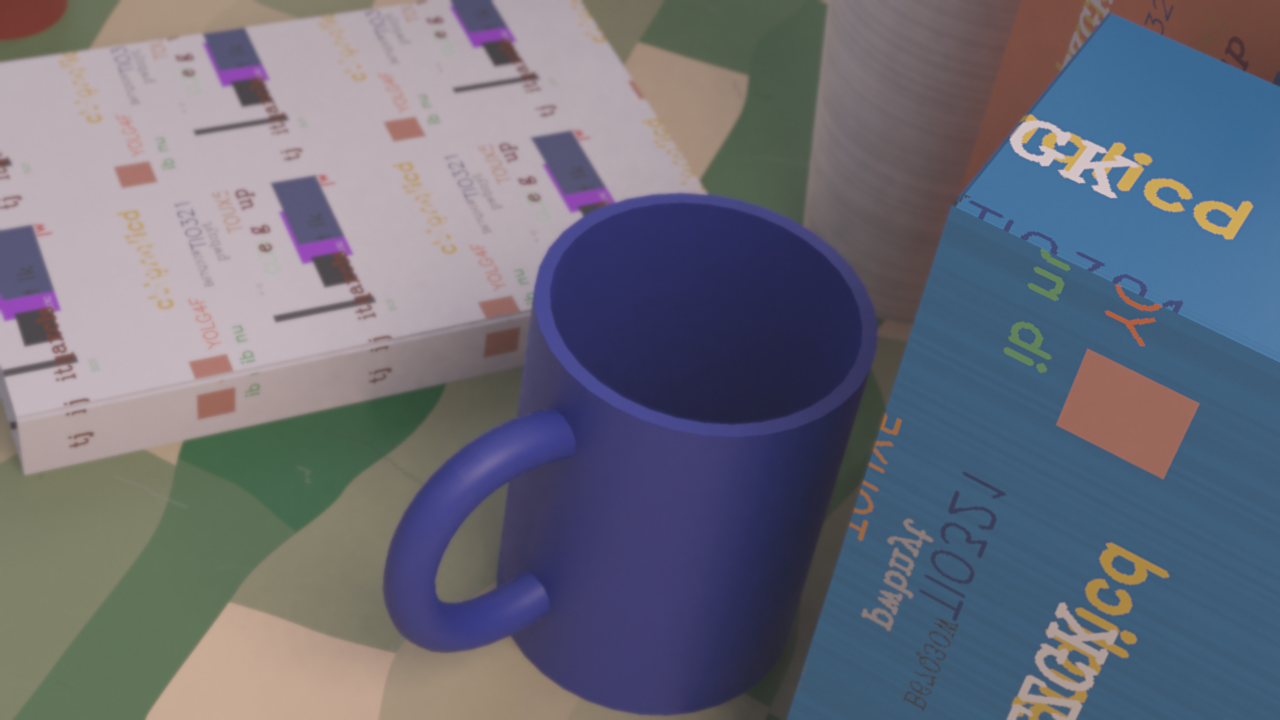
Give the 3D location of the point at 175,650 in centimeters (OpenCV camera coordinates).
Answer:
(-9.6, 6.0, 41.6)

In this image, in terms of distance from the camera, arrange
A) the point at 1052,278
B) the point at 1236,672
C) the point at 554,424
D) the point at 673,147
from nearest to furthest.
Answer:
1. the point at 1052,278
2. the point at 1236,672
3. the point at 554,424
4. the point at 673,147

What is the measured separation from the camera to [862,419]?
489 mm

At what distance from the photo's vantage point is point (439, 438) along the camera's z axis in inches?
18.38

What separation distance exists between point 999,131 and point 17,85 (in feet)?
0.821

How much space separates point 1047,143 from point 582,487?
12.2 centimetres

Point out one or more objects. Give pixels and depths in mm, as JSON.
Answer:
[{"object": "mug", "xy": [636, 496], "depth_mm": 374}]

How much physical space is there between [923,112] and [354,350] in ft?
0.461

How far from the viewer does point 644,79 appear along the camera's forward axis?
572 mm

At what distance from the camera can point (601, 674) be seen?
413 millimetres

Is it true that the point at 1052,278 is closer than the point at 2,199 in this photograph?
Yes

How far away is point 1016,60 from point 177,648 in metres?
0.208

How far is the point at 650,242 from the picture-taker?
1.341 ft

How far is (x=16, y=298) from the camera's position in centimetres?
45.5

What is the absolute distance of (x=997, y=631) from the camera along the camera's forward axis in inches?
13.08

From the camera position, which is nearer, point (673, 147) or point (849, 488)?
point (849, 488)

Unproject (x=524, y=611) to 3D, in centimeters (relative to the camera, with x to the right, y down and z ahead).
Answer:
(-2.3, 5.1, 40.6)

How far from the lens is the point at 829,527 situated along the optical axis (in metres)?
0.463
